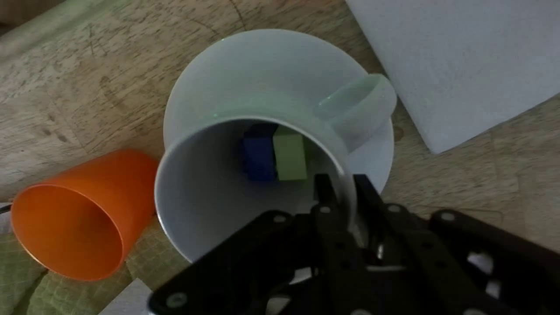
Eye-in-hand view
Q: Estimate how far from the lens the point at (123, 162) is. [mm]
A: Close to 243 millimeters.
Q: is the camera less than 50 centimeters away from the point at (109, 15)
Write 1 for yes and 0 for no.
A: 1
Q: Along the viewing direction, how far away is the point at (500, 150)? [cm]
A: The camera is 23.5 centimeters from the point at (500, 150).
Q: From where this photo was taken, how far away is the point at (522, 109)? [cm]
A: The depth is 21.9 centimeters.
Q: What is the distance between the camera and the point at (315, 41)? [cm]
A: Close to 20.6 centimeters.
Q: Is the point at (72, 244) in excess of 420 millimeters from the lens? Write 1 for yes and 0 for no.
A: 0
